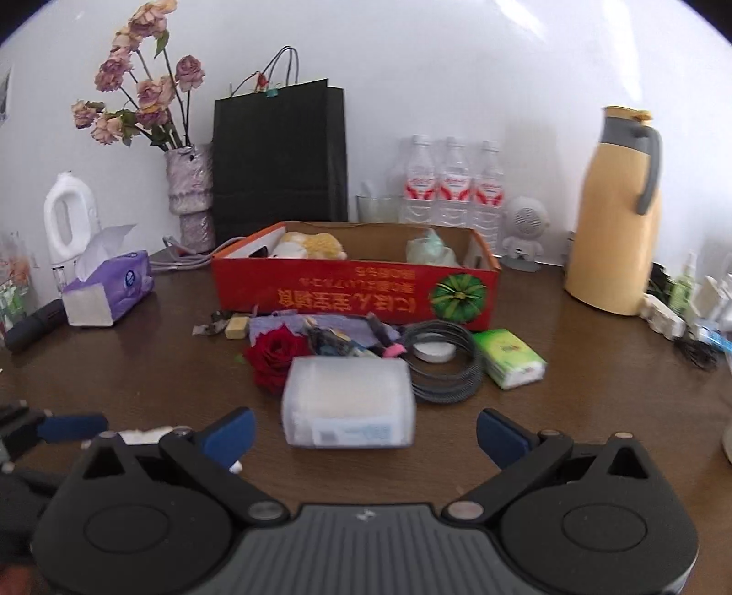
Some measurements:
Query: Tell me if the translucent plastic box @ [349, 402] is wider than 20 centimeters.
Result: Nope
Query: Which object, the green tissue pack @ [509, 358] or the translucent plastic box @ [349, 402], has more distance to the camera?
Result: The green tissue pack
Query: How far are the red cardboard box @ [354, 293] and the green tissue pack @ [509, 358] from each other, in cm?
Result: 17.6 centimeters
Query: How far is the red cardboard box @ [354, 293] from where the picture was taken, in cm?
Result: 36.8 centimeters
